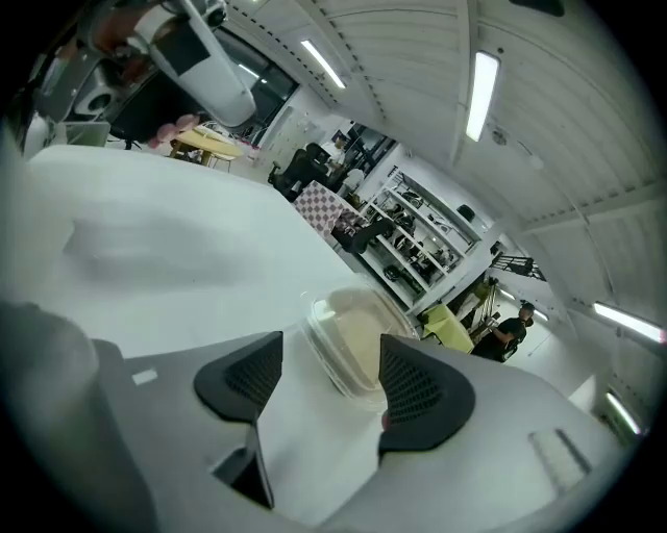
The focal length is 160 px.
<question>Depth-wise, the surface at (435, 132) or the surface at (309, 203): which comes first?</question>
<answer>Between the surface at (309, 203) and the surface at (435, 132), the nearer to the camera turns out to be the surface at (309, 203).</answer>
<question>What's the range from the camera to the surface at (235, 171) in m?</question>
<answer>The surface at (235, 171) appears at a camera distance of 2.86 m.</answer>
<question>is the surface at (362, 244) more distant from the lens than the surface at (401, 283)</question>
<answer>No.</answer>
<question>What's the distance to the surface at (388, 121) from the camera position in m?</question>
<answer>From the look of it, the surface at (388, 121) is 3.06 m from the camera.</answer>
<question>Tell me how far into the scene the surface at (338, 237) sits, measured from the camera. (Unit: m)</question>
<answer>From where the picture was taken, the surface at (338, 237) is about 1.89 m away.</answer>
